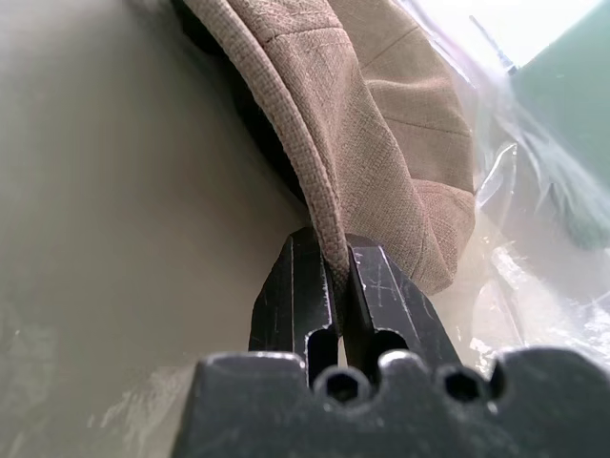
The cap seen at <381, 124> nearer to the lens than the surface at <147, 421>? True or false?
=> False
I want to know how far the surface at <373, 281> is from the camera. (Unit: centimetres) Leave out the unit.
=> 7.0
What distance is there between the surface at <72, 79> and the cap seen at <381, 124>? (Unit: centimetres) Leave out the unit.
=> 9.0
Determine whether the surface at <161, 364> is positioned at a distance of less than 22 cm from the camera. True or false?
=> True
